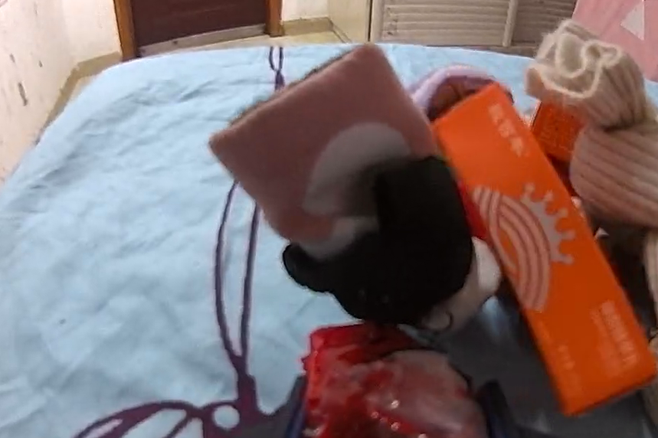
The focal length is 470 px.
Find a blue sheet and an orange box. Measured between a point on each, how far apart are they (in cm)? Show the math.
Blue sheet: at (119, 312), depth ≈ 13.9 cm
Orange box: at (587, 329), depth ≈ 9.7 cm
Offset across the image ≈ 13.4 cm
Depth offset = 13.9 - 9.7 = 4.2 cm
Distance = √(offset across the image² + depth offset²) = √(13.4² + 4.2²) = 14.0 cm
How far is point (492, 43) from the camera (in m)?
2.18
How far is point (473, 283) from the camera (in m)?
0.11
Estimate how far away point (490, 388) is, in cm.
10.8
